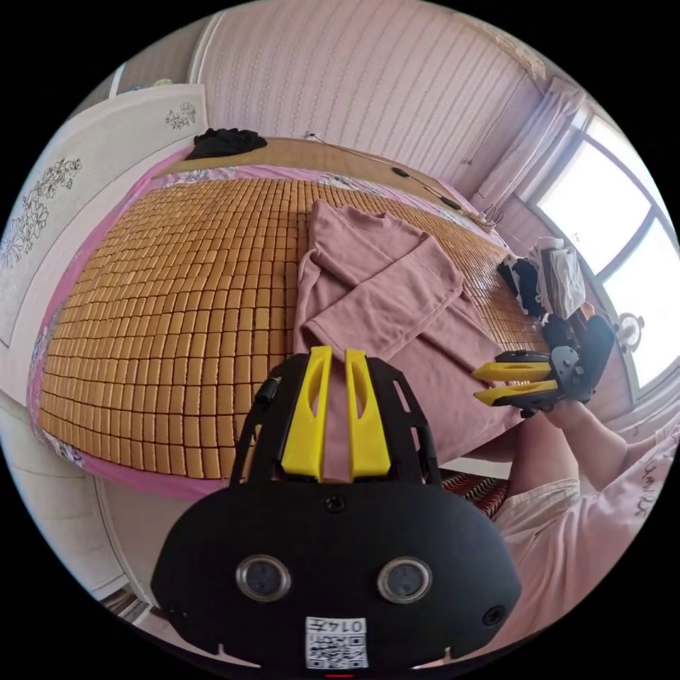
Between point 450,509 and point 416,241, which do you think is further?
point 416,241

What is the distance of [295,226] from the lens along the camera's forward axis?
49.6 cm

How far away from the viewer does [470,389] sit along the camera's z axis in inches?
15.91

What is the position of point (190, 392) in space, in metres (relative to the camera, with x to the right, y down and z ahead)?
(-0.243, 0.074, 0.262)

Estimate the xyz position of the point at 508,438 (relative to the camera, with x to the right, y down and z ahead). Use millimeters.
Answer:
(560, 310, 485)

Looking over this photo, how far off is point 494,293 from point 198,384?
1023 millimetres

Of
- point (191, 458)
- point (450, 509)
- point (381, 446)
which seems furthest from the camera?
point (191, 458)

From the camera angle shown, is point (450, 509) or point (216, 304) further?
point (216, 304)

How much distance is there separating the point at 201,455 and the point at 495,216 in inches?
85.09

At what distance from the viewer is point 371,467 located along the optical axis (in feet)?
0.201

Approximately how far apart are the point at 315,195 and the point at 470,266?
70.2 centimetres

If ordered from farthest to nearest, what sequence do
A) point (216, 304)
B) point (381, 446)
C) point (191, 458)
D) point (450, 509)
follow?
point (216, 304), point (191, 458), point (381, 446), point (450, 509)

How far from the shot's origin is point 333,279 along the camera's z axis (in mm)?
419

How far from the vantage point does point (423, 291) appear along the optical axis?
48.6cm

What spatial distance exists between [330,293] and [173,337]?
0.321 meters

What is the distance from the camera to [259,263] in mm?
406

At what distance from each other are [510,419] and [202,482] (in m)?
0.685

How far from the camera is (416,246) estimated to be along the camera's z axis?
0.596 metres

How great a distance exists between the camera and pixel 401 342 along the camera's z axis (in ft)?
1.314

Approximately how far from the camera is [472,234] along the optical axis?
0.952 metres

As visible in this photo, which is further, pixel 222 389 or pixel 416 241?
pixel 416 241

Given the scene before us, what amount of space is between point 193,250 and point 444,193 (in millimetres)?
1842

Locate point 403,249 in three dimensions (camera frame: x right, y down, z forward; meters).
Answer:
(0.194, -0.303, 0.566)
